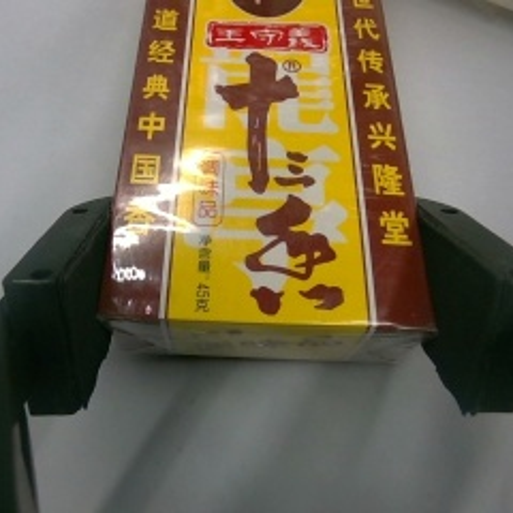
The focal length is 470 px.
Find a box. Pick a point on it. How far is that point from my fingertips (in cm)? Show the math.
Where the fingertips would meet: at (251, 236), depth ≈ 10.8 cm
Box: at (266, 255), depth ≈ 7.8 cm
Forward = object depth − fingertip depth = 7.8 − 10.8 = -3.0 cm
Right of the fingertips ≈ 0.1 cm
Down from the fingertips ≈ 0.4 cm
Distance = √(forward² + right² + down²) = √((-3.0)² + 0.1² + 0.4²) = 3.0 cm
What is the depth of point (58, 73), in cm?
13.7
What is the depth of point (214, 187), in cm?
8.4
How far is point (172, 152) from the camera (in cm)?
8.7
